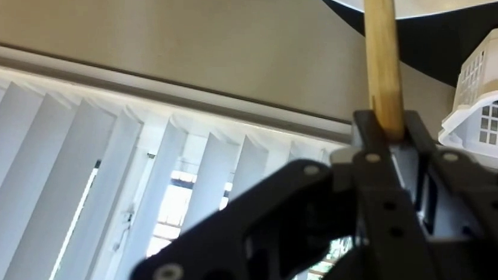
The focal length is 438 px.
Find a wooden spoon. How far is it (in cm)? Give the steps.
Position in the image: (381, 22)
Endpoints: (364, 14), (394, 12)
Apparent size = √((394 - 364)² + (14 - 12)²) = 30 px
Physical size ≈ 1.1 cm
Depth = focal length × physical size / apparent size = 438 × 1.1 / 30 = 16.1 cm
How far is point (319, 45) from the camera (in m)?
0.747
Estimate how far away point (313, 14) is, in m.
0.757
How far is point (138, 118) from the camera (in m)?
0.765
